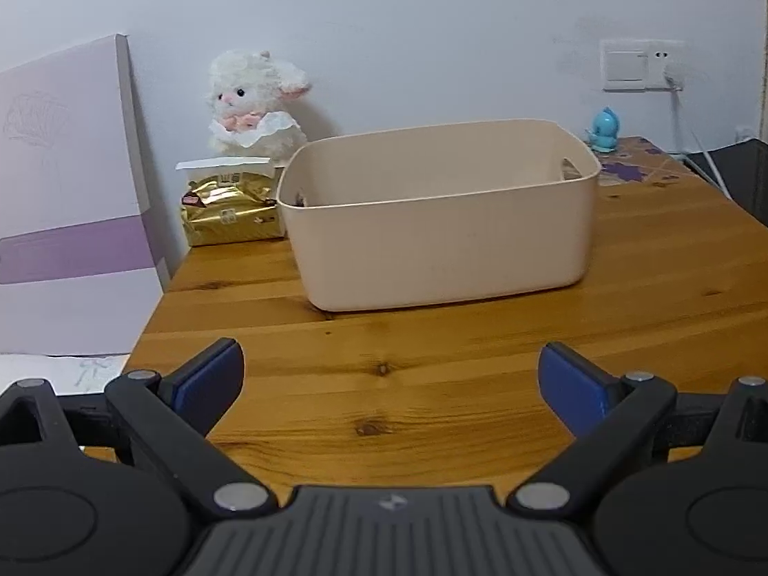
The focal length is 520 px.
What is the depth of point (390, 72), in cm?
80.0
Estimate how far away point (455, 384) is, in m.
0.387
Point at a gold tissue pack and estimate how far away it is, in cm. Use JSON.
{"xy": [231, 211], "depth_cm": 63.2}
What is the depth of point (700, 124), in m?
0.865
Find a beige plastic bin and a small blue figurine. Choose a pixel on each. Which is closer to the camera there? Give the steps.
Beige plastic bin: at (448, 229), depth: about 42.8 cm
Small blue figurine: at (604, 129), depth: about 78.1 cm
Compare the depths: 42.8 < 78.1
Closer: beige plastic bin
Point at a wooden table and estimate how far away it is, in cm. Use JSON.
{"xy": [392, 381], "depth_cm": 39.9}
